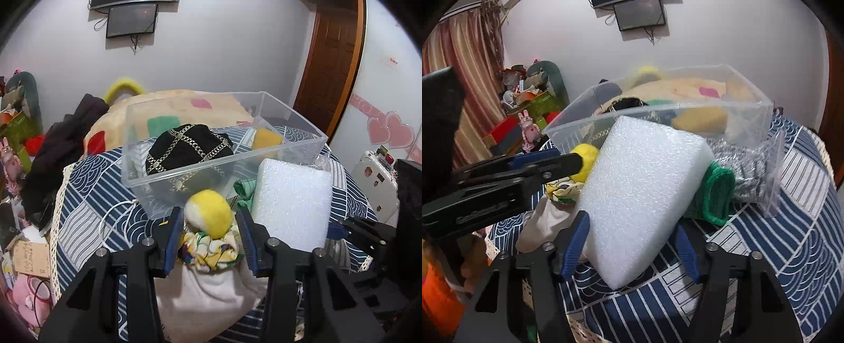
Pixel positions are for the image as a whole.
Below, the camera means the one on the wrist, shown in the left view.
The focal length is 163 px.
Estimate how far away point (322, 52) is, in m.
1.244
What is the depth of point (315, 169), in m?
0.133
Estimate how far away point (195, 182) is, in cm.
14.4
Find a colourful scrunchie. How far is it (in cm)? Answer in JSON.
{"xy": [210, 250], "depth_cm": 11.4}
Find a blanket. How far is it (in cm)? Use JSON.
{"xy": [169, 105], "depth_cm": 23.7}
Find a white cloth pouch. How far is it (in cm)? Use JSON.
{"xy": [210, 290], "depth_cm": 10.7}
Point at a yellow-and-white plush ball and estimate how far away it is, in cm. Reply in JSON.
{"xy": [208, 213], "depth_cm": 12.9}
